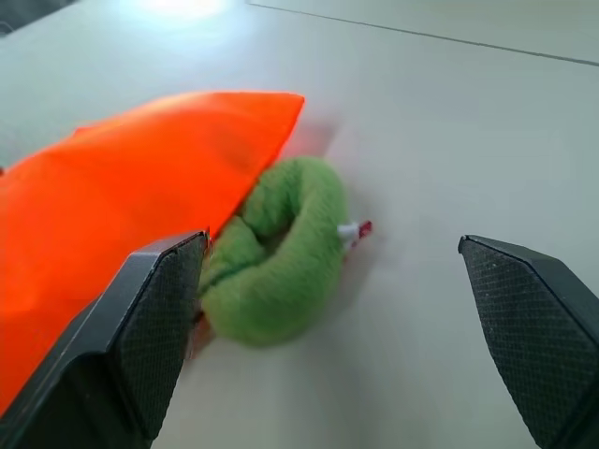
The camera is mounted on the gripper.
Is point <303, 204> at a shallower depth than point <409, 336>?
no
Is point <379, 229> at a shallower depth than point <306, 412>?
no
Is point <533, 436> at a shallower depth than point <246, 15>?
yes
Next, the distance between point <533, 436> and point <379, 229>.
8.5 cm
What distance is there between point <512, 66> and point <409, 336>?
15.9 cm
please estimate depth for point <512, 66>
18.9 cm
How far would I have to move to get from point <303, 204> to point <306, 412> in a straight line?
7.3 cm
